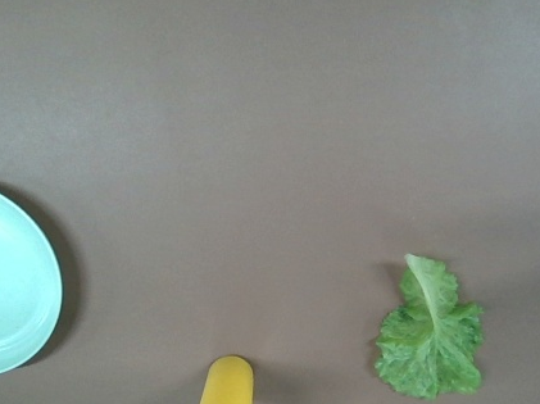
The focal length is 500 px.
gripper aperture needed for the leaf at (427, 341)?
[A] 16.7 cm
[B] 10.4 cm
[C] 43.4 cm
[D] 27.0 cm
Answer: B
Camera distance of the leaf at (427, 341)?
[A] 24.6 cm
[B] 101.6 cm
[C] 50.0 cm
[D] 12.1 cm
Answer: C
